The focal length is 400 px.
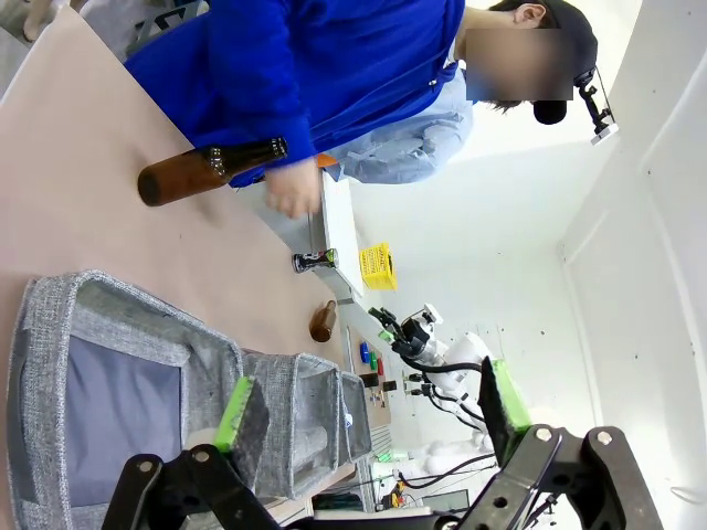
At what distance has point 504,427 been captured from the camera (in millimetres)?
109

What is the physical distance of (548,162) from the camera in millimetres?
2318

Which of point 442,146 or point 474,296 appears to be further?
point 474,296

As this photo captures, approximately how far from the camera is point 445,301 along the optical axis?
3.912 m

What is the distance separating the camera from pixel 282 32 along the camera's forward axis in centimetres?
46.7

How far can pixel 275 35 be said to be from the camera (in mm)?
462

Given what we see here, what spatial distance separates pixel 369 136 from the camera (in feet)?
4.252

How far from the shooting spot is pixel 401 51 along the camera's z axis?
22.46 inches

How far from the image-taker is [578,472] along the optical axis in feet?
0.284

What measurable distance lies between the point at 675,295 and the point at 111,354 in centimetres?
254.8

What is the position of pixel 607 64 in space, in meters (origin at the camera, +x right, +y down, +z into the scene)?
(1.436, -1.179, 1.738)

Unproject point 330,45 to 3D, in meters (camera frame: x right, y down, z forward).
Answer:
(-0.036, -0.340, 0.537)

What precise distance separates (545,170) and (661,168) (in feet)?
2.748

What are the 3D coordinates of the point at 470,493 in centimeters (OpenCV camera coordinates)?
(80.9, 155.8, 243.7)

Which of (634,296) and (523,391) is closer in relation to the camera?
(634,296)

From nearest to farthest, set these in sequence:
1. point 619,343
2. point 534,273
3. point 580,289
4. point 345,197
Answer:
point 345,197, point 619,343, point 580,289, point 534,273

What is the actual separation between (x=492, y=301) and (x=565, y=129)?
2.073 meters

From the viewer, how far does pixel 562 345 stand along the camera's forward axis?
11.137 feet

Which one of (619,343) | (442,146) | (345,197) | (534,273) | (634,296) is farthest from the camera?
(534,273)

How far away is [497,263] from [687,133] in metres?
2.526

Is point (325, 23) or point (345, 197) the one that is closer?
point (325, 23)

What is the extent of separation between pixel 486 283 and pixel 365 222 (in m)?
1.507

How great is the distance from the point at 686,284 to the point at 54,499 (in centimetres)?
252.1
